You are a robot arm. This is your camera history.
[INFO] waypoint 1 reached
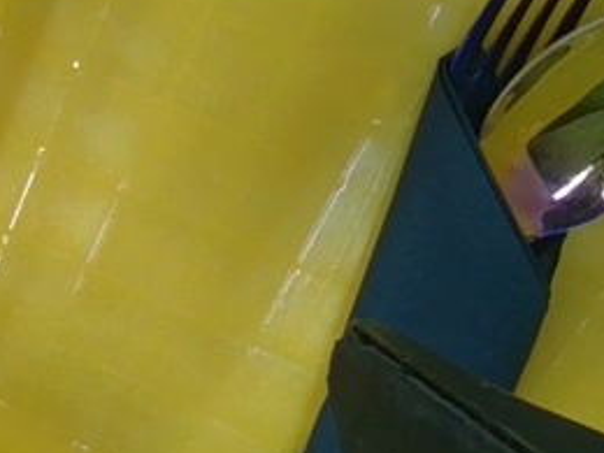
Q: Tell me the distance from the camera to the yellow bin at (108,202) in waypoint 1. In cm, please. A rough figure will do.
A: 28 cm
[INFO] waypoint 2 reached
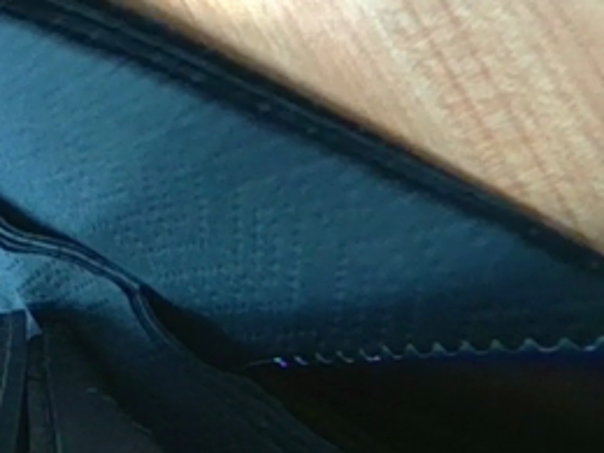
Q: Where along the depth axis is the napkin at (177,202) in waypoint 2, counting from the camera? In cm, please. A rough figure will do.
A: 10 cm
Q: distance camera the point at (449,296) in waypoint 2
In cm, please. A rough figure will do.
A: 9 cm
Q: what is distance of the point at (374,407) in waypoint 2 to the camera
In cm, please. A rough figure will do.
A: 10 cm
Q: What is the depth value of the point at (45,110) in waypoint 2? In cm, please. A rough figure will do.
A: 11 cm
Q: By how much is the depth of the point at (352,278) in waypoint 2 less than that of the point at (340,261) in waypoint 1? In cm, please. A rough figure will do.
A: 20 cm
